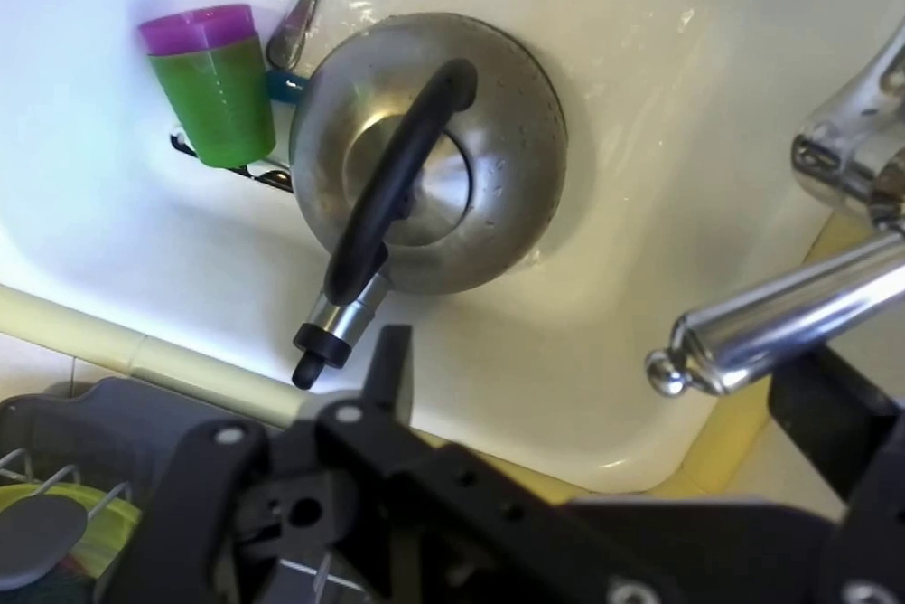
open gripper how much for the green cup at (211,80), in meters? 0.062 meters
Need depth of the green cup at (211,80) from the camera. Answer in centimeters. 44.9 centimeters
